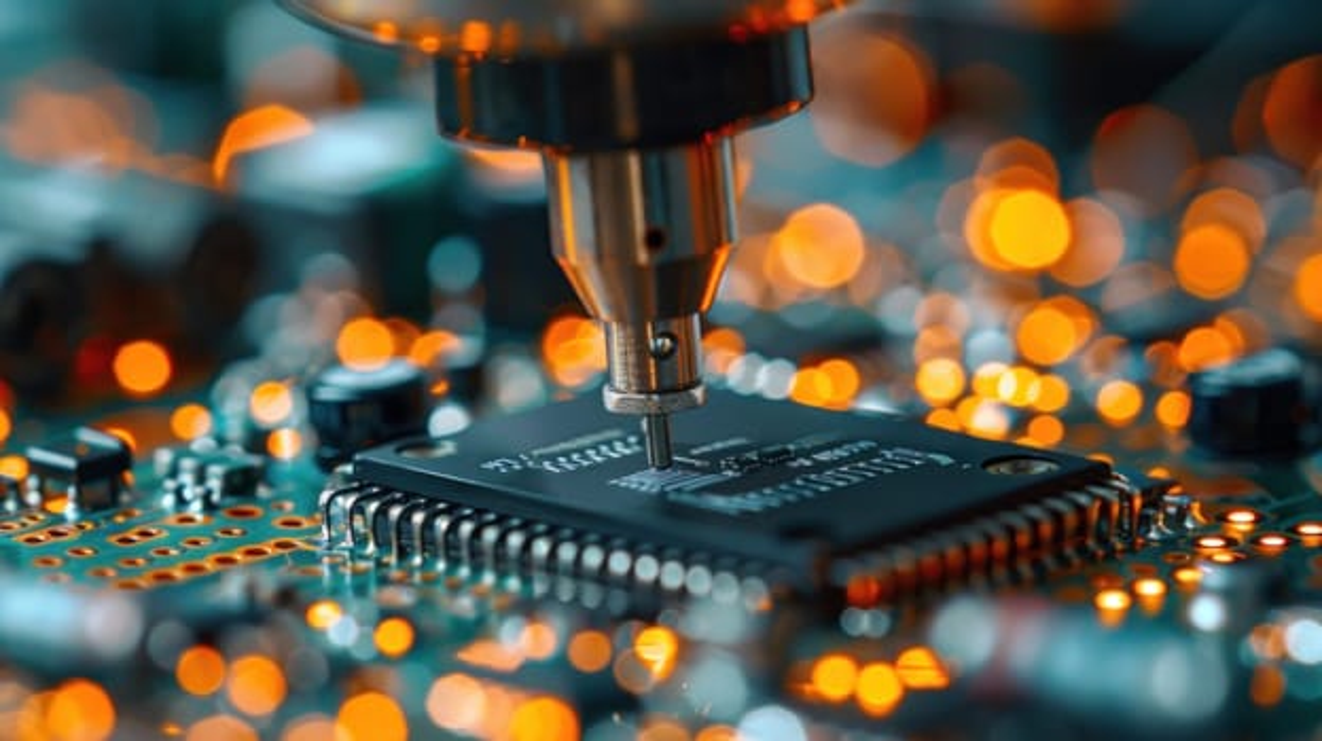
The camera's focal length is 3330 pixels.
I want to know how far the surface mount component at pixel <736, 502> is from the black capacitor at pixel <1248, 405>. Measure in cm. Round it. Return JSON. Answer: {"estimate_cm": 2}
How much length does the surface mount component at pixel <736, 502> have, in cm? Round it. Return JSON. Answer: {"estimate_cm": 2}
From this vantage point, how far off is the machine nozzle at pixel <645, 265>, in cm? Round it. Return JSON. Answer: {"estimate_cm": 9}
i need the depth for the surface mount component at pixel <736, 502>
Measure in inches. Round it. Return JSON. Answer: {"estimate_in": 3}
